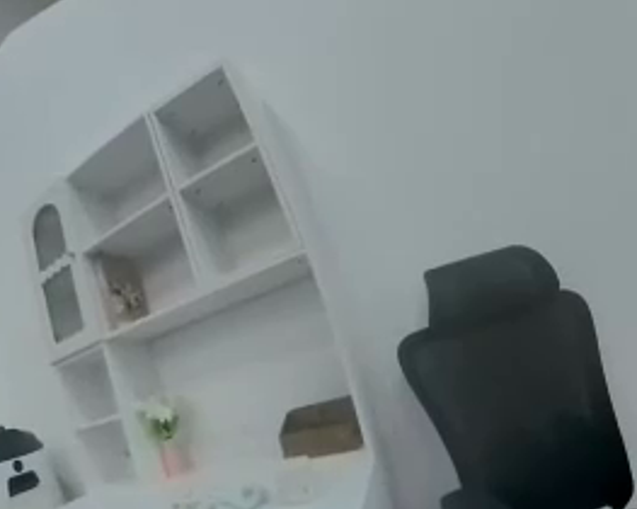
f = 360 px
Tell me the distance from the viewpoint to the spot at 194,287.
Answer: 118.5 cm
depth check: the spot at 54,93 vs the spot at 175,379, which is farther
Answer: The spot at 54,93
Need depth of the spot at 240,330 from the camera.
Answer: 112.2 cm
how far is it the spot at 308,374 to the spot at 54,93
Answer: 179.6 cm
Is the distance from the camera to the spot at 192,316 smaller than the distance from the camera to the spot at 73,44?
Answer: Yes
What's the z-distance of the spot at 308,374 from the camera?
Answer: 105.1 cm
